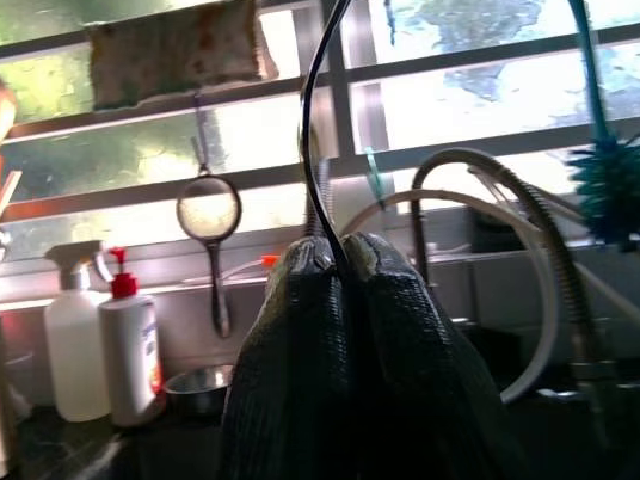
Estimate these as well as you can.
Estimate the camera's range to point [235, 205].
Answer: 56.7 cm
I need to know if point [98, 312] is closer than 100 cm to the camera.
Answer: Yes
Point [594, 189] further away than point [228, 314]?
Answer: No
